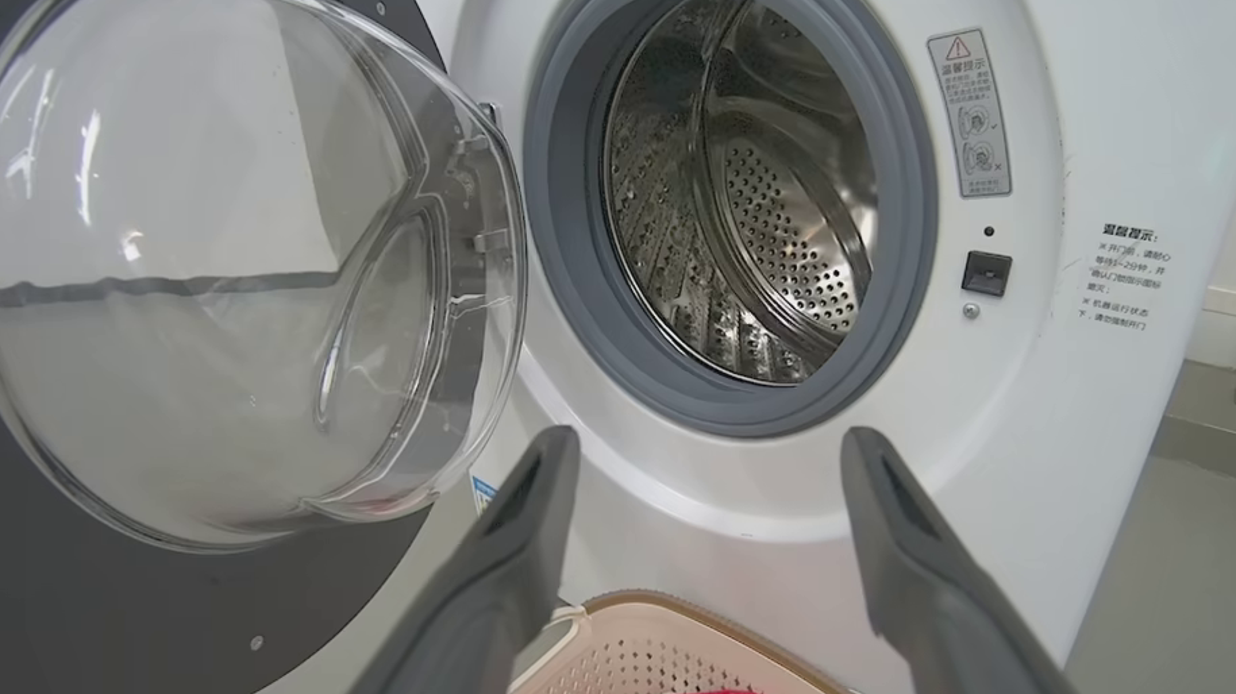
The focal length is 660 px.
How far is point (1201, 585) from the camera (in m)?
0.83
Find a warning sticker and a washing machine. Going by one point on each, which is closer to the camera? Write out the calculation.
Warning sticker: pixel (955, 50), depth ≈ 33.9 cm
Washing machine: pixel (709, 158), depth ≈ 89.6 cm
Compare the depths: 33.9 < 89.6
Answer: warning sticker
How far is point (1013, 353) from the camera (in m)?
0.38
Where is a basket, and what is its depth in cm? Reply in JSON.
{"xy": [650, 647], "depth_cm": 62.7}
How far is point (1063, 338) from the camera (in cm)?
34.0
